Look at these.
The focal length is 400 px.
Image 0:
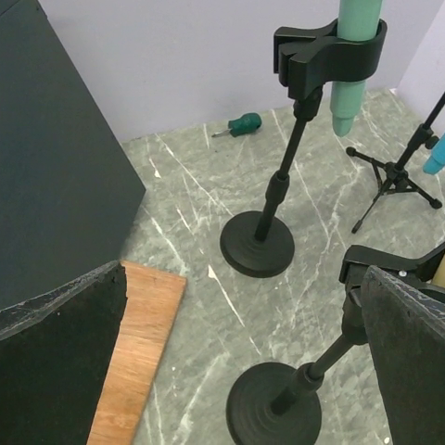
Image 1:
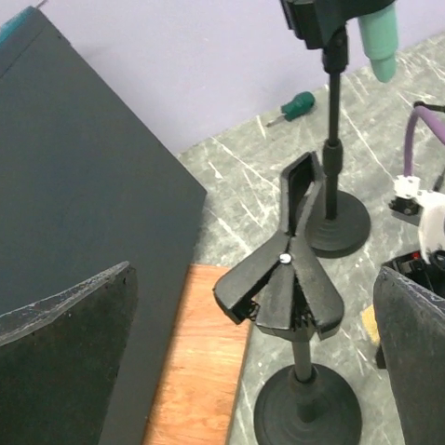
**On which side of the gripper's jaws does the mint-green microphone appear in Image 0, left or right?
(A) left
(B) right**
(B) right

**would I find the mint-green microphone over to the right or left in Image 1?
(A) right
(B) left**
(A) right

